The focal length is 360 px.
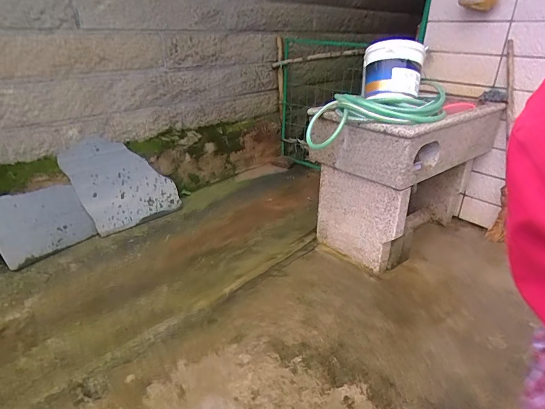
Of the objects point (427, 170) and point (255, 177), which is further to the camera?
point (255, 177)

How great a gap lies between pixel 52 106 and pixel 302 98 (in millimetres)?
1581

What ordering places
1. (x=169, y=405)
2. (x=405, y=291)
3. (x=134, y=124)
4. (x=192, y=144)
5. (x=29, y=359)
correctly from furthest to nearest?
(x=192, y=144) > (x=134, y=124) > (x=405, y=291) > (x=29, y=359) > (x=169, y=405)

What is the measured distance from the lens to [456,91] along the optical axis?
172.2cm

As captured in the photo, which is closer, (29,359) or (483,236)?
(29,359)

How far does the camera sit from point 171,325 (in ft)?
4.416

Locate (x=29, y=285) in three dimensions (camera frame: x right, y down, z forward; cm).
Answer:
(-107.3, 35.7, 159.0)

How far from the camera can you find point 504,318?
4.517 ft

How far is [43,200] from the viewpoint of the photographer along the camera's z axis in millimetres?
1679

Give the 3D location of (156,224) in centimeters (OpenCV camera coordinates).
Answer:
(-66.0, 11.1, 204.3)

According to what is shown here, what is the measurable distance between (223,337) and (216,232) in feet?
2.830

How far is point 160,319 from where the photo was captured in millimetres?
1459

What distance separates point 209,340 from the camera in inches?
50.29

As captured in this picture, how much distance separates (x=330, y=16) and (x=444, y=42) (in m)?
1.056

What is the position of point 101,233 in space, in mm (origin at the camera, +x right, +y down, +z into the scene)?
(-888, 151, 1870)

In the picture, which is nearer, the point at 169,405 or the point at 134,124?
the point at 169,405

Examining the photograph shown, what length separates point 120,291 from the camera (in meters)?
1.616

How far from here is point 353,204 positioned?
1.571 meters

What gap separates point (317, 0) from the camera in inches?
94.25

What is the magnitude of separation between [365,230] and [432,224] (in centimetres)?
56.3

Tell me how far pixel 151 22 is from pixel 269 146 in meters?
1.107

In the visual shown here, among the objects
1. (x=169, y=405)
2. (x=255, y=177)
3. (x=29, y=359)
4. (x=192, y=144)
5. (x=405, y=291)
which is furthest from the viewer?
(x=255, y=177)

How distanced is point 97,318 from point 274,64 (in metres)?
1.864
